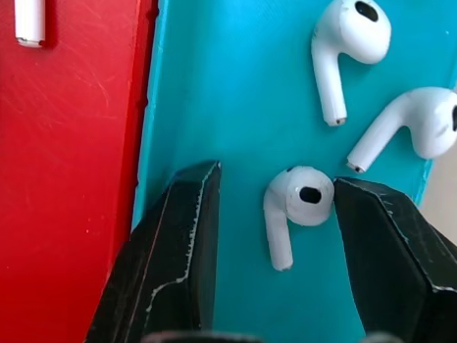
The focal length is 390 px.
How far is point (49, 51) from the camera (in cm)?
9.2
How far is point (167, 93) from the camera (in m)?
0.08
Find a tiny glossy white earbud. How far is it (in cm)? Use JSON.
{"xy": [300, 194], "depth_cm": 9.6}
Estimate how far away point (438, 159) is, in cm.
10.7
